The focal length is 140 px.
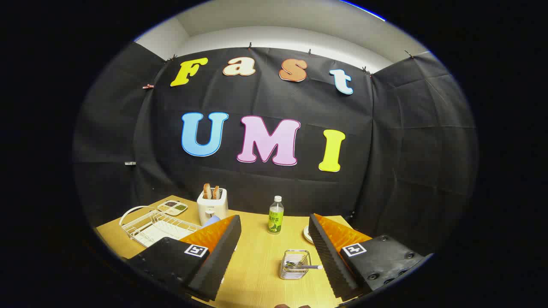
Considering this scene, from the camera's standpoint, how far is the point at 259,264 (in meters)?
0.34

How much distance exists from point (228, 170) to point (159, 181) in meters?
0.58

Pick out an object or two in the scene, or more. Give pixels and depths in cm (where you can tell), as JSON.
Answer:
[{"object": "green-labelled bottle", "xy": [275, 215], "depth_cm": 52.3}, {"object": "small wire basket", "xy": [294, 261]}, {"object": "white toaster", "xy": [212, 206], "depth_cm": 48.3}, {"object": "wooden table", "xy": [257, 273]}, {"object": "white wire dish rack", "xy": [147, 223]}]

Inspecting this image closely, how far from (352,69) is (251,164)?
1.24 metres

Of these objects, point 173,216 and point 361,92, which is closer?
point 173,216

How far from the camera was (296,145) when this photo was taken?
32.15 inches

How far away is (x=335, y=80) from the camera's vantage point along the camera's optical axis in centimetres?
83.4

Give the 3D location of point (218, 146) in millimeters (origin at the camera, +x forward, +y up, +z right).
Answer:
(767, 90, -351)

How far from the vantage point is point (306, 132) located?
820 mm

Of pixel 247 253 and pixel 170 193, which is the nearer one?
pixel 247 253

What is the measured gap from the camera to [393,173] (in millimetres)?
669

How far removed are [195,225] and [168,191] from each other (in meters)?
0.59

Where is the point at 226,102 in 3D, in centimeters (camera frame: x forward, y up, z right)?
(76.1, 40.5, -32.0)

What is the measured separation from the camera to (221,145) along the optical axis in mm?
770

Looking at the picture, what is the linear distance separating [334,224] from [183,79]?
4.108 ft

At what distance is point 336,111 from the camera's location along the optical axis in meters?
0.84

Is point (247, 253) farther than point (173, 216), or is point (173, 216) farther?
point (173, 216)

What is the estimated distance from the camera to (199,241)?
0.08m
